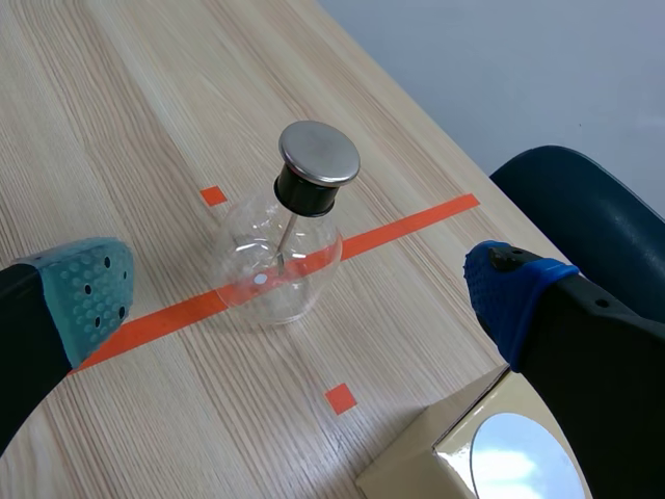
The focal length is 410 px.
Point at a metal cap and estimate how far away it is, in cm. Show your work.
Location: (315, 150)
Endpoints: (281, 137), (357, 170)
Span in the image = sqrt((357 - 281)^2 + (170 - 137)^2) = 83 px
Real span: about 4.8 cm
Depth = focal length * real span / span in the image = 410 * 4.8 / 83 = 23.7 cm
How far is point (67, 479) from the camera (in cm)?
22.8
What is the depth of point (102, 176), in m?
0.359
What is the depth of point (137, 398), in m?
0.265
